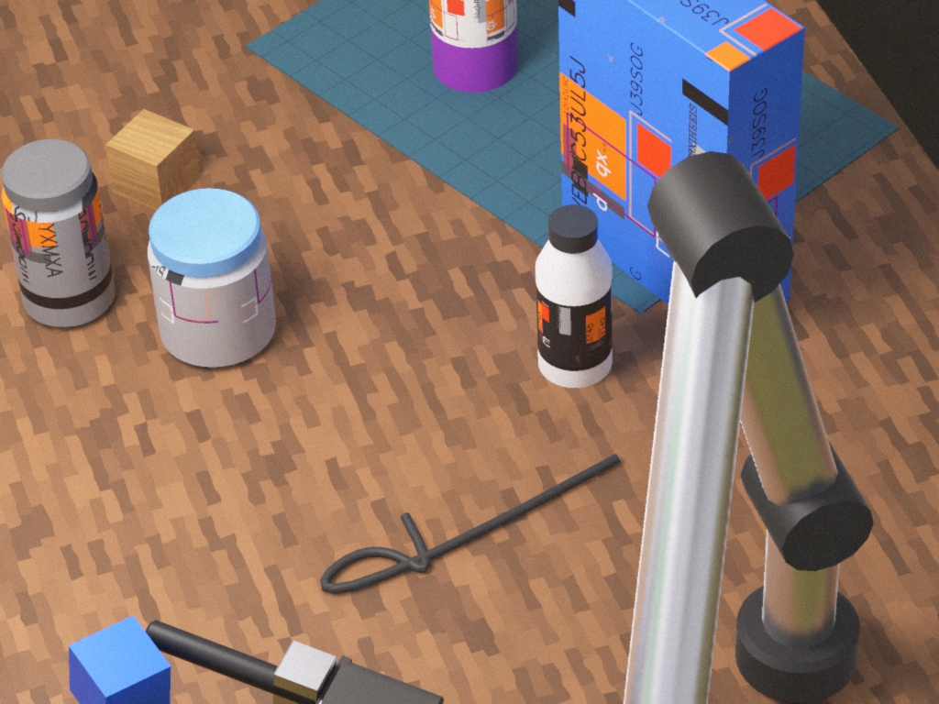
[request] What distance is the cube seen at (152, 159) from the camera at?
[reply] 1.97 meters
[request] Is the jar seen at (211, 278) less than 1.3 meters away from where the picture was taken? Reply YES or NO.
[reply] NO
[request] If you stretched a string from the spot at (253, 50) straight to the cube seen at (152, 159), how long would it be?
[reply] 0.18 meters
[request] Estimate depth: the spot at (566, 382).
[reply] 1.86 meters
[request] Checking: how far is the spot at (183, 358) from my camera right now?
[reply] 1.88 meters
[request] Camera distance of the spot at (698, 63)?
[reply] 1.74 meters
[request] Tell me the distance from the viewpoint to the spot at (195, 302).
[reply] 1.84 meters
